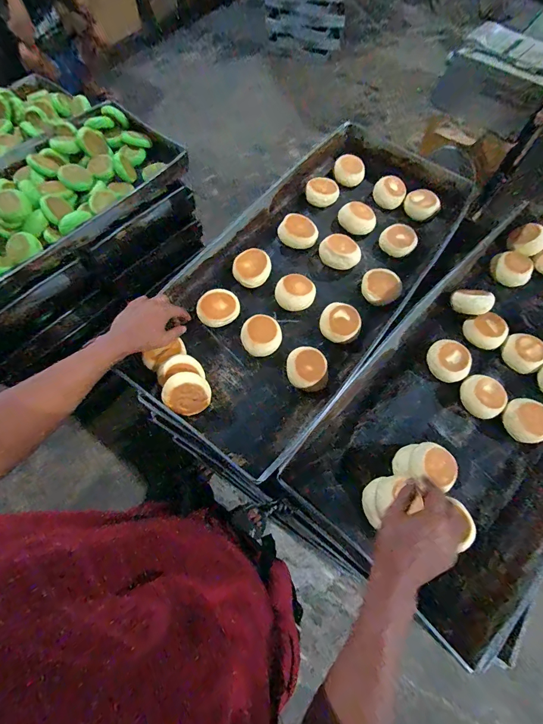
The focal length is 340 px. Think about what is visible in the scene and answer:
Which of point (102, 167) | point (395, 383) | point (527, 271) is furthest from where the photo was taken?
point (102, 167)

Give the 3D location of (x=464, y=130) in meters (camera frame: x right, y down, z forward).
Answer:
(0.629, -0.755, 1.102)

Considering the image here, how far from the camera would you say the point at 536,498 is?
558mm

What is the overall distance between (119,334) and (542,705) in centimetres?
168.5

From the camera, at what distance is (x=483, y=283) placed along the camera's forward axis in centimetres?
73.9

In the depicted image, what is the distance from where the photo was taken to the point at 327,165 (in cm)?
86.0

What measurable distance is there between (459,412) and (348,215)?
47.8cm

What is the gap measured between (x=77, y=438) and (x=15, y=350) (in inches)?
25.64

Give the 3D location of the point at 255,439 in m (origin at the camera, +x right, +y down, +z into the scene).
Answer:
(-0.028, 0.137, 0.603)

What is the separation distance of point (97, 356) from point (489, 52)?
55.68 inches

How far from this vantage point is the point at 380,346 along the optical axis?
0.614 meters

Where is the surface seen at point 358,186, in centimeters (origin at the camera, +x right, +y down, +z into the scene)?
(21.6, -43.6, 83.9)

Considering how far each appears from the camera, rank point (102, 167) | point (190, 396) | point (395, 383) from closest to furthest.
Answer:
point (190, 396), point (395, 383), point (102, 167)

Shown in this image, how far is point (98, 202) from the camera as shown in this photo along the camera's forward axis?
2.982 ft

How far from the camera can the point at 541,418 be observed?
59.4cm

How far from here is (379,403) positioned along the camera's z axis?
2.075 feet

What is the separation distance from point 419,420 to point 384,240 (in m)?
0.397

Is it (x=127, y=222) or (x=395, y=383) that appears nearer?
(x=395, y=383)

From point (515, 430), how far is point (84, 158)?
1.265m

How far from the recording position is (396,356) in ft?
2.150

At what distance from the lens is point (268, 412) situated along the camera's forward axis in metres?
0.627

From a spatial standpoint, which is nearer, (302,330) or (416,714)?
(302,330)

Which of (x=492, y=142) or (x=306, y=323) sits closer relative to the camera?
(x=306, y=323)
